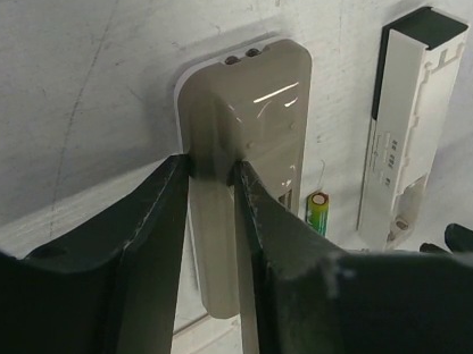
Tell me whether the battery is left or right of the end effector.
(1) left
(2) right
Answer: 2
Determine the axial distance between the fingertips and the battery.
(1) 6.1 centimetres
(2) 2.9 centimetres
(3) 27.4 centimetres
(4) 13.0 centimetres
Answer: 2
